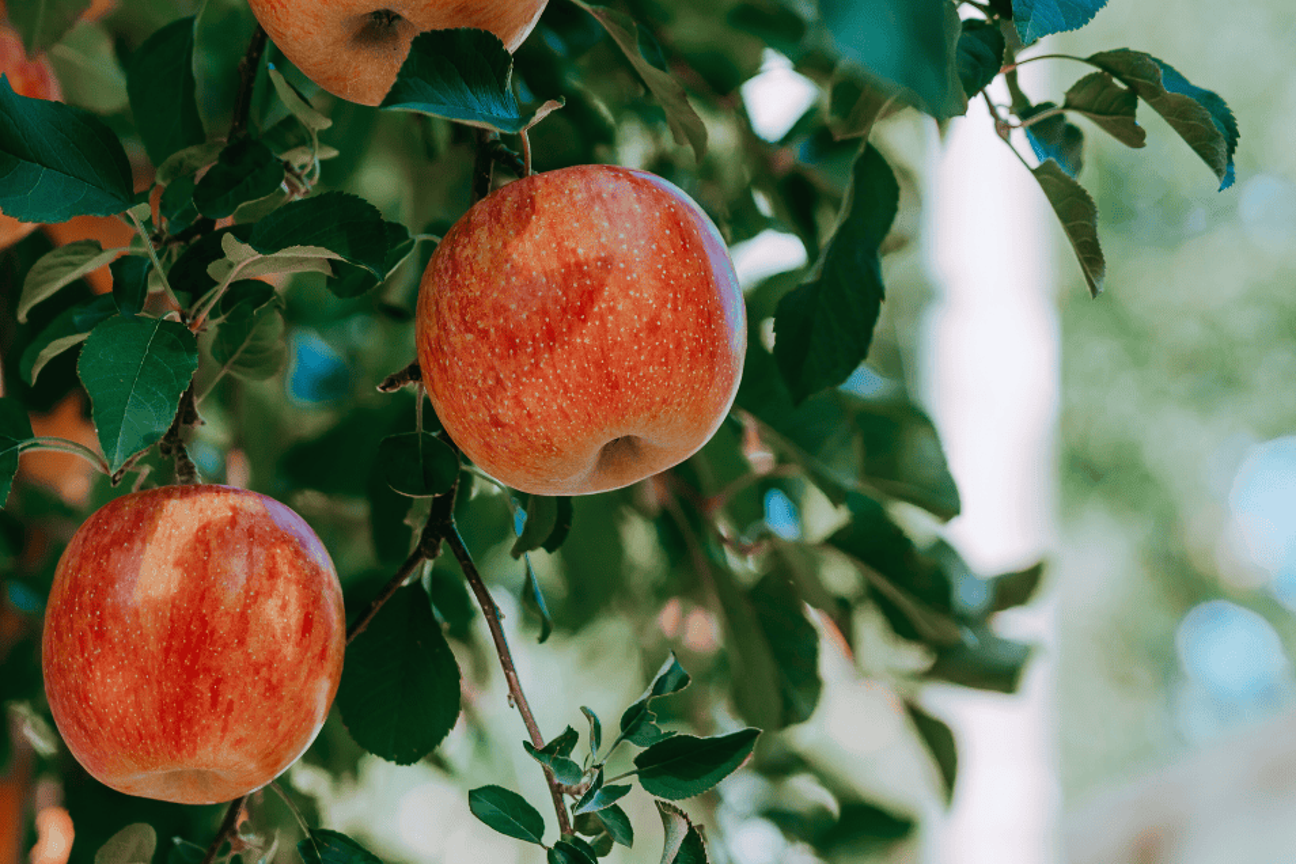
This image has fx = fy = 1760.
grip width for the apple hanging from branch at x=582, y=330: 82 mm
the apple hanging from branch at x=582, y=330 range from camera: 432 mm
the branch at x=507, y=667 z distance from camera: 438 mm
